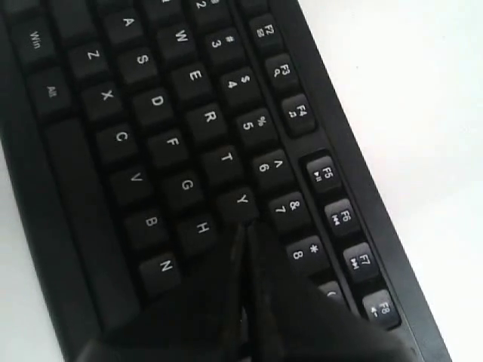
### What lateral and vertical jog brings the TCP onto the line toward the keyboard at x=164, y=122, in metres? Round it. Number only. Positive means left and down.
0.03, -0.04

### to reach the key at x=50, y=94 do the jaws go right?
No

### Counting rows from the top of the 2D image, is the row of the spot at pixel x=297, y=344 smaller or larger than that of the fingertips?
Larger

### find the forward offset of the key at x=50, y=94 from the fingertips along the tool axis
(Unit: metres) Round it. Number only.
0.06

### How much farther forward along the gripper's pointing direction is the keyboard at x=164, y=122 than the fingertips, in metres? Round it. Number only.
0.06

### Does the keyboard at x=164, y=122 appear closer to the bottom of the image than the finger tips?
No

